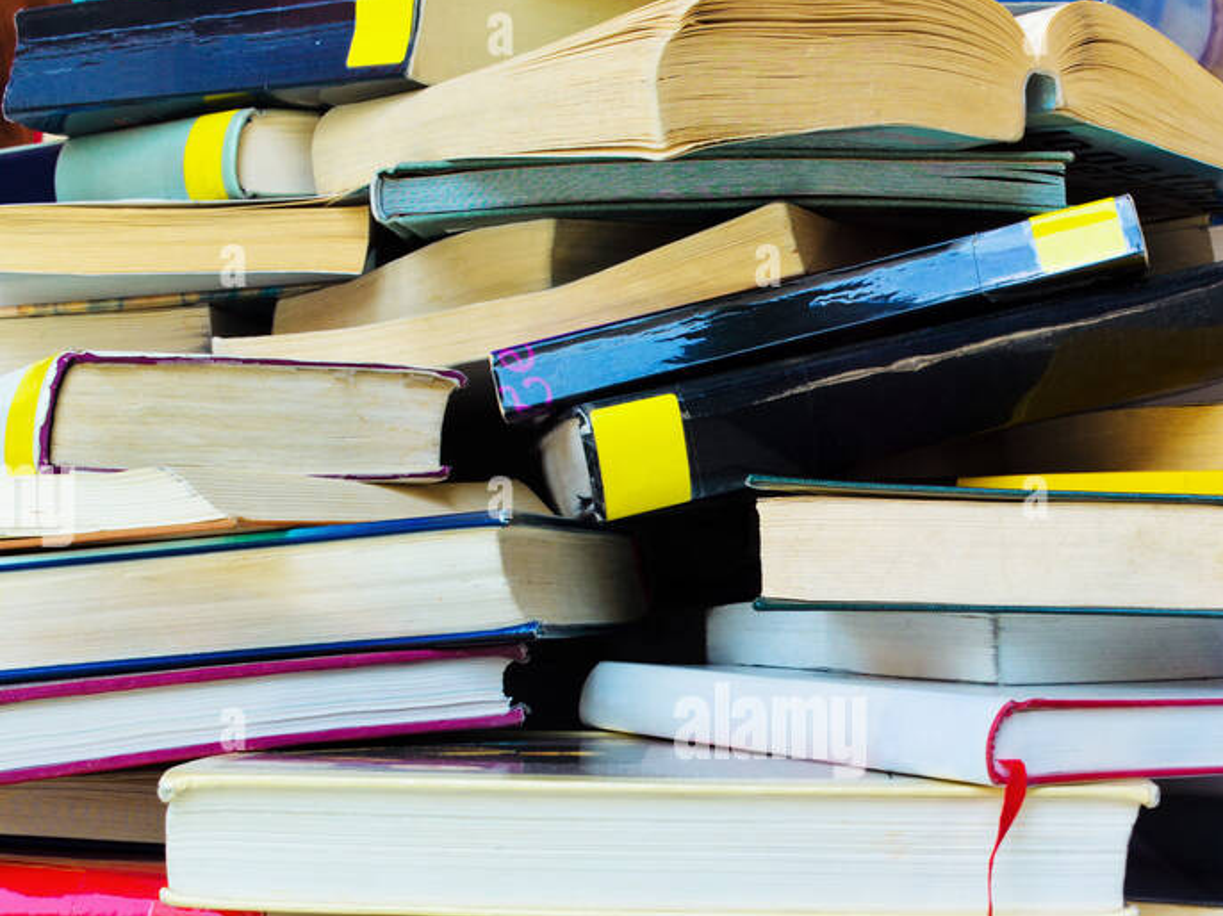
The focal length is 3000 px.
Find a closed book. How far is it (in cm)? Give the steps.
Position in the image: (628, 786)
Opposite edges: (166, 831), (1127, 845)
Size in pixels = √((1127 - 166)² + (845 - 831)²) = 961 px
True size ≈ 21.7 cm
Depth = focal length × true size / size in pixels = 3000 × 21.7 / 961 = 67.7 cm
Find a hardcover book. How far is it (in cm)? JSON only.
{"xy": [935, 382], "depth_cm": 71.6}
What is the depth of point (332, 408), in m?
0.72
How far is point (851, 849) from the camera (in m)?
0.67
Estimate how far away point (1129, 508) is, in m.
0.68
